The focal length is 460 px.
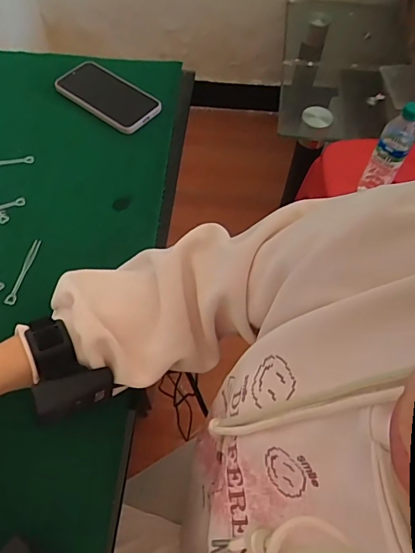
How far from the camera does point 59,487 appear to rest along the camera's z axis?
1.536 feet

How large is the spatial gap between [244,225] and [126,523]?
1.04 meters

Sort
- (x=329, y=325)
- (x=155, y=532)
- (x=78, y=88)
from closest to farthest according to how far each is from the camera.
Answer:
(x=329, y=325)
(x=155, y=532)
(x=78, y=88)

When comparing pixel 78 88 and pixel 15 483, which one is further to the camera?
pixel 78 88

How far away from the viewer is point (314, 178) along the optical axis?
1088mm

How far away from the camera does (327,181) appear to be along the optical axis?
1.09 metres

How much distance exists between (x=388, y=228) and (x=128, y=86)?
0.51 metres

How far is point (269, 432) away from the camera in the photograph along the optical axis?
12.14 inches

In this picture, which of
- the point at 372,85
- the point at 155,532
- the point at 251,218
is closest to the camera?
the point at 155,532

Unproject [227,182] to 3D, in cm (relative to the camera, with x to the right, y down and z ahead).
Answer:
(6.7, -31.4, 152.1)

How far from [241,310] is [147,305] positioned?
90 millimetres

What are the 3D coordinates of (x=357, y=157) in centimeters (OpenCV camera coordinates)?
(34.4, -27.3, 105.4)

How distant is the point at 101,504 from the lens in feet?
1.53

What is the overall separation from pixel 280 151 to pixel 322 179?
1.785 ft

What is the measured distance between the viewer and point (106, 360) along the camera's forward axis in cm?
42.1

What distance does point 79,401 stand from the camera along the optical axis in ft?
1.29

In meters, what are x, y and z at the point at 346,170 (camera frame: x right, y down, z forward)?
(0.325, -0.249, 1.071)

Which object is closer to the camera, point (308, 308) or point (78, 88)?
point (308, 308)

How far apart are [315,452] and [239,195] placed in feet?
4.14

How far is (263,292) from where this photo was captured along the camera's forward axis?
14.94 inches

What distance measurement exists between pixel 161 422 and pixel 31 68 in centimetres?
79.8

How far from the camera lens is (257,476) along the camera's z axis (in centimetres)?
32.1
